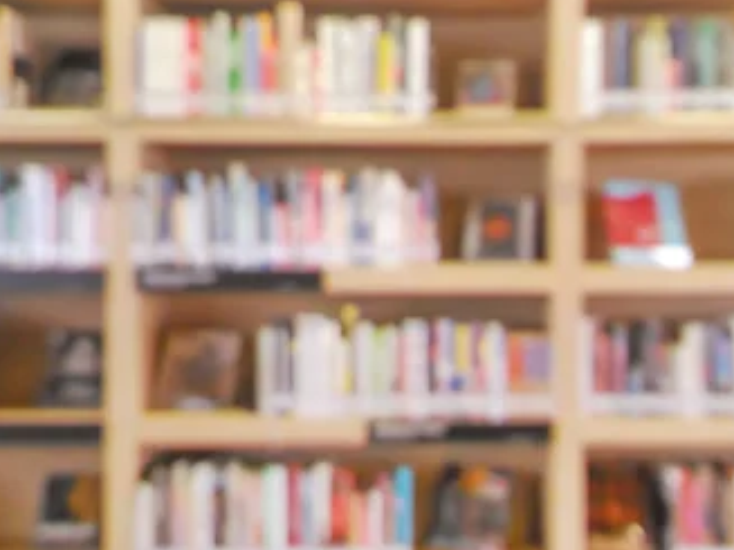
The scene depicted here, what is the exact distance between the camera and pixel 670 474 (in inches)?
131

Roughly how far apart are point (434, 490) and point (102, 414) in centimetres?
98

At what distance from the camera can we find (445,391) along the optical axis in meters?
3.33

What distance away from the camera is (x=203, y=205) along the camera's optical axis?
3.35 meters

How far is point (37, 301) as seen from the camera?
3.75 meters

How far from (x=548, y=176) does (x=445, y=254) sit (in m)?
0.49

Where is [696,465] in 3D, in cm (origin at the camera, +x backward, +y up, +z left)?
(-341, -52, -90)

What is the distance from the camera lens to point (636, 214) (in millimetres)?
3445

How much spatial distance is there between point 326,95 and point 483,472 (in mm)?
1129

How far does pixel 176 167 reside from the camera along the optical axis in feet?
12.1

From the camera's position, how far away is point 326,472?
333 centimetres

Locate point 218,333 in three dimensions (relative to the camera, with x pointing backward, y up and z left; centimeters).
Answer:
(-358, -16, 42)

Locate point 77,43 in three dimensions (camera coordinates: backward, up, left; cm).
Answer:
(-373, 68, 85)

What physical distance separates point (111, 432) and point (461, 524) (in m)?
0.97

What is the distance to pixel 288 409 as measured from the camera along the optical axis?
11.0 ft

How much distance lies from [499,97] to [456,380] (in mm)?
805

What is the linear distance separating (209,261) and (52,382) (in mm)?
609

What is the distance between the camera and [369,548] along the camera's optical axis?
3339mm
